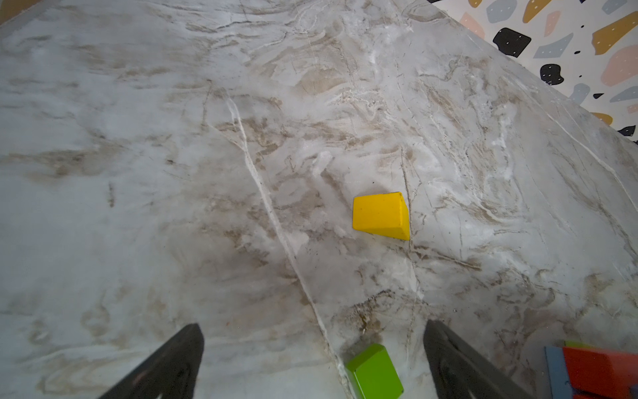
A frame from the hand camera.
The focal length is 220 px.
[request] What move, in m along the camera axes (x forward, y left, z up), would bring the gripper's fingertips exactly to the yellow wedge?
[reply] (0.096, -0.055, 0.046)
